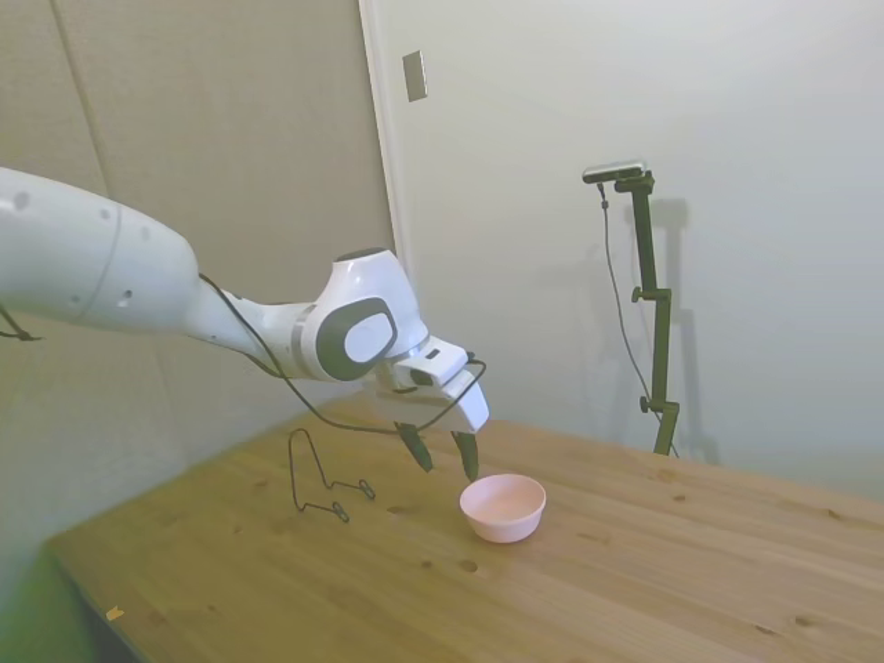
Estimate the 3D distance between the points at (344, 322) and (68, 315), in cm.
25.1
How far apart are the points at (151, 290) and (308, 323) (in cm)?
18.3
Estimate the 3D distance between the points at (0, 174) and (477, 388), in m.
0.51
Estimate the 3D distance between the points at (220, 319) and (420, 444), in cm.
34.3
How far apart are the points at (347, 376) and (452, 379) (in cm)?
13.8
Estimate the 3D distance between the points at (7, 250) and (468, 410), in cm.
47.3
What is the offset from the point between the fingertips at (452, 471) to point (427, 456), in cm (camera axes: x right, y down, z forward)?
-3.7, -1.8, 2.0
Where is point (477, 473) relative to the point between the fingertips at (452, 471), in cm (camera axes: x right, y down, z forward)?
3.4, -0.7, -3.3
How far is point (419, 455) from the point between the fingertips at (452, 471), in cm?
5.5
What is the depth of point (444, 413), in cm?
70.6
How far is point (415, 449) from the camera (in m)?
0.81
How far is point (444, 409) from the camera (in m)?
0.70
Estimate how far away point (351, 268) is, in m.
0.64
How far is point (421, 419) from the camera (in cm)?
74.3
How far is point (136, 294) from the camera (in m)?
0.44
